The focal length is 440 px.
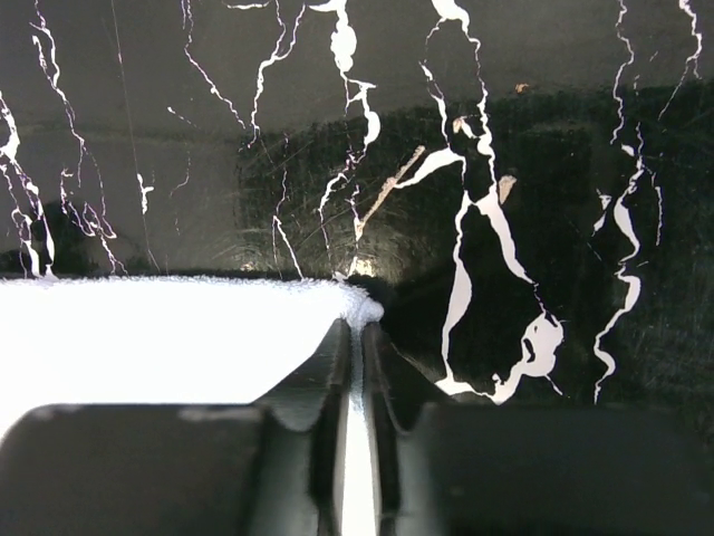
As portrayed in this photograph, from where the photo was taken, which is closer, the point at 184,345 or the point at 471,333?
the point at 471,333

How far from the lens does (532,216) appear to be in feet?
0.415

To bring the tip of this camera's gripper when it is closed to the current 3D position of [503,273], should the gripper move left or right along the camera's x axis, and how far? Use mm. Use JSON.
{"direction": "right", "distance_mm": 45}

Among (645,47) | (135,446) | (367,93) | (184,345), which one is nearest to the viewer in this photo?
(135,446)

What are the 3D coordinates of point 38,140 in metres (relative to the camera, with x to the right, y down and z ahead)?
(-0.145, -0.059, 0.194)

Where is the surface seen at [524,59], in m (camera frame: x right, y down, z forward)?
(0.045, -0.058, 0.118)

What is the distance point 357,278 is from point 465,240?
39mm

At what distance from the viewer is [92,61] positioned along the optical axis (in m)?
0.173

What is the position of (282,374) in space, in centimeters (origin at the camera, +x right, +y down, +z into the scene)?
(-3.0, 3.9, 16.9)

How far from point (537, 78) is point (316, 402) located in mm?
103

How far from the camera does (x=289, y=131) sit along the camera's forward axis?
14.9 centimetres

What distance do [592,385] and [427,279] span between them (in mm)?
59

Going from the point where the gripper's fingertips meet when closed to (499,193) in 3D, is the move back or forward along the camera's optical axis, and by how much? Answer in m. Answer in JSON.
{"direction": "back", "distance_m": 0.021}

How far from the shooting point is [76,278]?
20.5 centimetres

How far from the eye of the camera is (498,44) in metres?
0.120

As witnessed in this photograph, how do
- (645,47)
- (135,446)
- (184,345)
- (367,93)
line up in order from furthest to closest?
(184,345), (367,93), (645,47), (135,446)

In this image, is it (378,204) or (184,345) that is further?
(184,345)

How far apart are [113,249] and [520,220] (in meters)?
0.169

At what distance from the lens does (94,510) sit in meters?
0.029

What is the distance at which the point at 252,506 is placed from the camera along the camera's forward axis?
0.141 feet

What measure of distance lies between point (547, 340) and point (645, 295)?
0.029m

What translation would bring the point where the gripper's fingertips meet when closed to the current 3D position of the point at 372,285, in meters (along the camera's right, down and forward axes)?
(0.005, -0.015, 0.001)

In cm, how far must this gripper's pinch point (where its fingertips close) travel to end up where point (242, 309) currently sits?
4.8

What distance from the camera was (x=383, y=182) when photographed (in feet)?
0.462

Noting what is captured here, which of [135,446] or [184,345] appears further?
[184,345]

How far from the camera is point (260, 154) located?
155 millimetres

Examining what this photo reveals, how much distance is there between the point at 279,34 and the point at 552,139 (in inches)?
3.64
